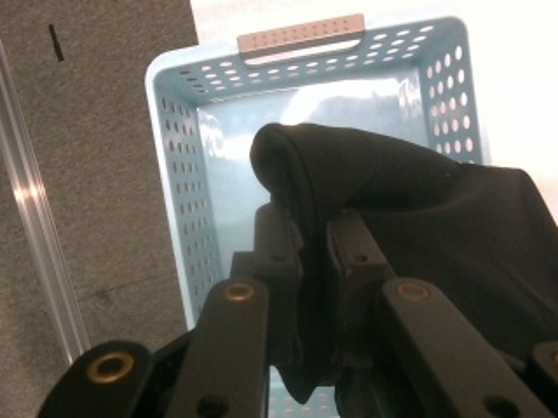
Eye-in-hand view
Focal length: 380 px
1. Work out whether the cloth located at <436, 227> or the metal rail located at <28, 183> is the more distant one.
metal rail
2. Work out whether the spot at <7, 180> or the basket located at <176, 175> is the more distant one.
spot at <7, 180>
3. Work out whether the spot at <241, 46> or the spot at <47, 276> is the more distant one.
spot at <47, 276>
